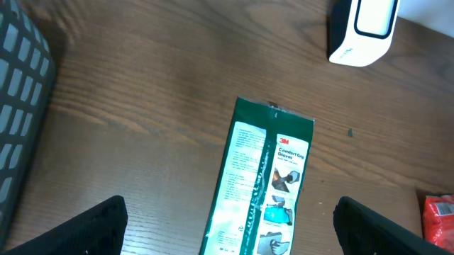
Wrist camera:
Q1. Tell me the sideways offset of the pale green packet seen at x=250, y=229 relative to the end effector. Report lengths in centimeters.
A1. For the pale green packet seen at x=250, y=229: 3.2 cm to the right.

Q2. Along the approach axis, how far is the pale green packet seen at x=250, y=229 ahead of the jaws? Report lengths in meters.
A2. 0.167 m from the fingertips.

